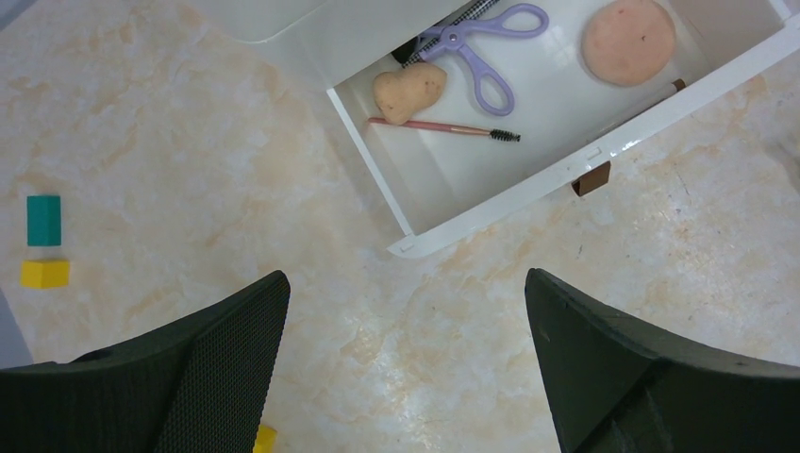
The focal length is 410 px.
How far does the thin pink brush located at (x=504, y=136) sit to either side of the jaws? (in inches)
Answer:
For the thin pink brush located at (x=504, y=136): 2.8 in to the right.
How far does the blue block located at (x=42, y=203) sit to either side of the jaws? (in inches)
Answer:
For the blue block located at (x=42, y=203): 14.0 in to the left.
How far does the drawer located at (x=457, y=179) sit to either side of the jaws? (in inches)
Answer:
For the drawer located at (x=457, y=179): 1.5 in to the right.
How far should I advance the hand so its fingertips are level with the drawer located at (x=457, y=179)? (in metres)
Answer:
Still 0.151 m.
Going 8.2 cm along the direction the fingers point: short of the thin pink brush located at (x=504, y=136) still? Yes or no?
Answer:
Yes.
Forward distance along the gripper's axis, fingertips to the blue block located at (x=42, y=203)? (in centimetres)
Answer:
Something like 18.9 cm.
